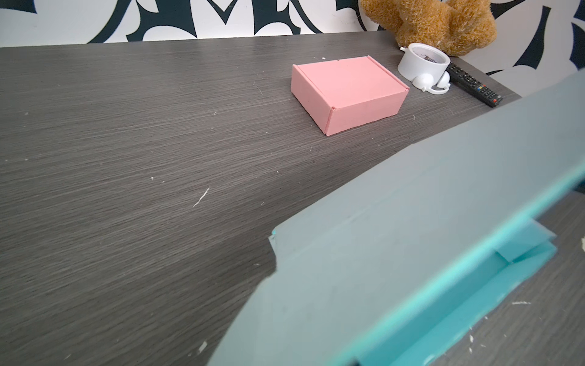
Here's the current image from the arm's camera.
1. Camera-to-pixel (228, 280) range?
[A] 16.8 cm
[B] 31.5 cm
A
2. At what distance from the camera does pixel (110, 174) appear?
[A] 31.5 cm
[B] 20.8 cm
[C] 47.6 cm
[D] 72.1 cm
B
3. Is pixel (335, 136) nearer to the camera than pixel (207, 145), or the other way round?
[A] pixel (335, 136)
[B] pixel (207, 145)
B
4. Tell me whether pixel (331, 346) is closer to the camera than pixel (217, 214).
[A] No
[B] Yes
B
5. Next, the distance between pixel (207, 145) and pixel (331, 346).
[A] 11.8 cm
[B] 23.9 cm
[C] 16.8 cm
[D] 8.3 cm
B
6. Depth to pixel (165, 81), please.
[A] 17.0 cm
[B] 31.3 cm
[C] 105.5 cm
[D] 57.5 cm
B
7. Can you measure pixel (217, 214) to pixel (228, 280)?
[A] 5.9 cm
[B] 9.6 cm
A
